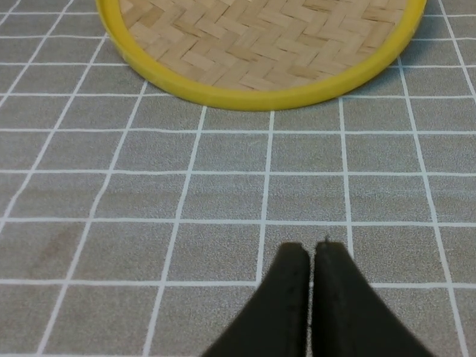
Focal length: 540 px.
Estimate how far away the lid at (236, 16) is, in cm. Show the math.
Actual size ≈ 23.4 cm
Edge pixels: (100, 16), (421, 16)
Size in pixels = 421 − 100 = 321 px
Depth = focal length × actual size ÷ size in pixels = 540 × 23.4 ÷ 321 = 39.4 cm
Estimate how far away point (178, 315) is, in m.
0.255
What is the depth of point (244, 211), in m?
0.303
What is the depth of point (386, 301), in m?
0.261
